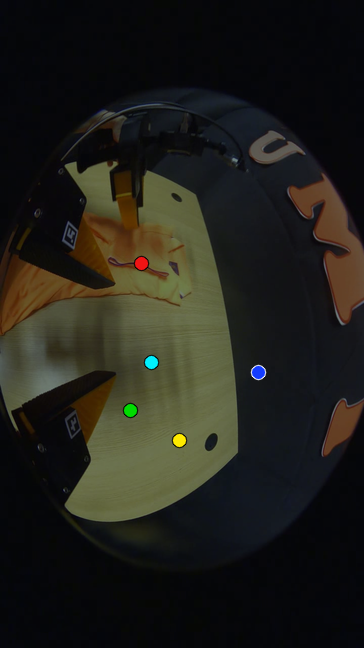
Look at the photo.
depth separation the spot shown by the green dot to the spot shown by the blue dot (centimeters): 12.0
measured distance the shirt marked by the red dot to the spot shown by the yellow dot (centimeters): 42.2
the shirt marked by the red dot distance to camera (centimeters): 34.5
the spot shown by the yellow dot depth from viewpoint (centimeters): 31.3
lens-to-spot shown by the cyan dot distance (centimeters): 32.2
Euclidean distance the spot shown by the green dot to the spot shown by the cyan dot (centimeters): 10.9
